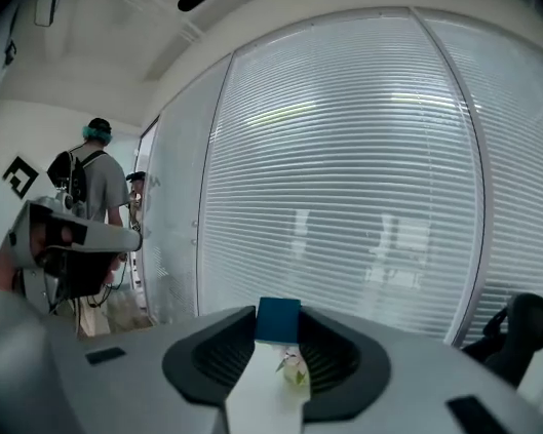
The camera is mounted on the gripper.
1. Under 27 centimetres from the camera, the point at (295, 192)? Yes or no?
no
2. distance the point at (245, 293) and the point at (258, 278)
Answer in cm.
~9.9 centimetres
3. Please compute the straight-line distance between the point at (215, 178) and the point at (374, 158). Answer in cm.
~64.8 centimetres
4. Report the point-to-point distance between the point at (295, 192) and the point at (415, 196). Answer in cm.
~35.5 centimetres
